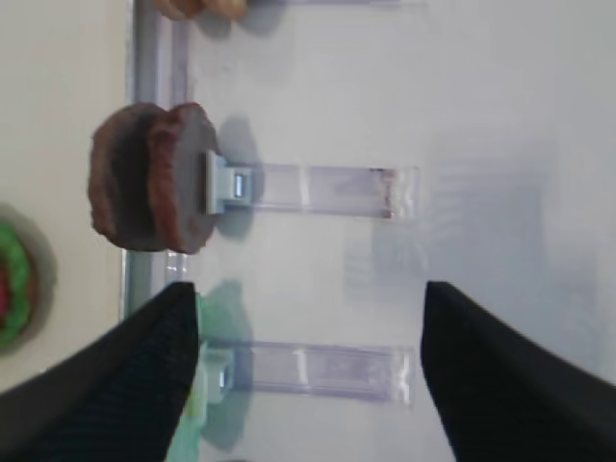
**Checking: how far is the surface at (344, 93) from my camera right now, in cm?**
about 33.0 cm

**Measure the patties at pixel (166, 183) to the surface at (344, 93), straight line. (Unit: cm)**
about 14.7 cm

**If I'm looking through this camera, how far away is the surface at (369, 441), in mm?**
about 332 mm

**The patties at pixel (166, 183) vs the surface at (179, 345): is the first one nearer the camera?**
nope

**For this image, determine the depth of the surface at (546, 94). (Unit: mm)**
about 317 mm

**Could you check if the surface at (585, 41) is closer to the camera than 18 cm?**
nope

